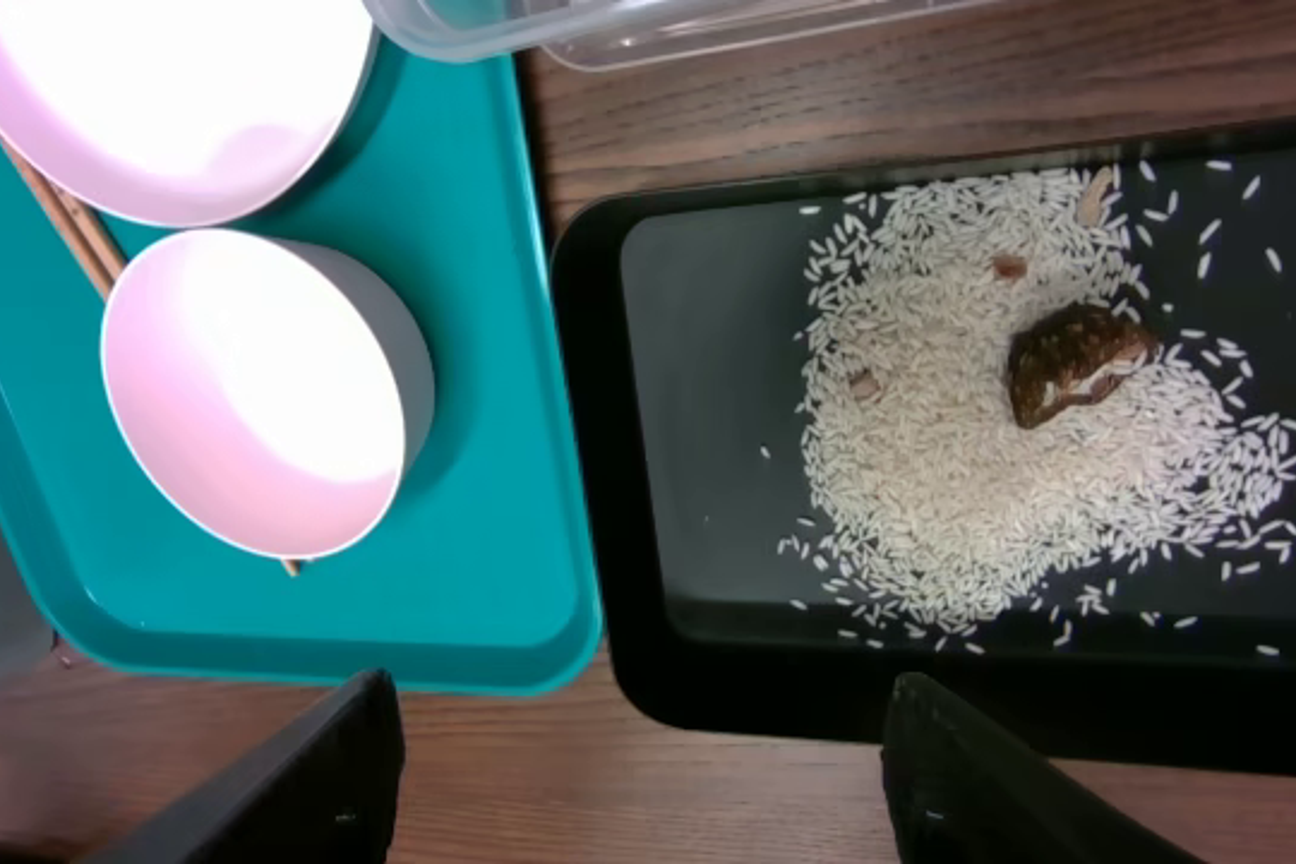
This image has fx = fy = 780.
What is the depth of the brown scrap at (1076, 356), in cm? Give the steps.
Actual size ~ 2.9 cm
Edge pixels: (1059, 313), (1095, 401)
Apparent size = sqrt((1095 - 1059)**2 + (401 - 313)**2) = 95 px
Depth = focal length * actual size / apparent size = 780 * 2.9 / 95 = 23.8 cm
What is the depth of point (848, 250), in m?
0.244
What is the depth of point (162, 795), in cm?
44.7
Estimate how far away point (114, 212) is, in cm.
28.1
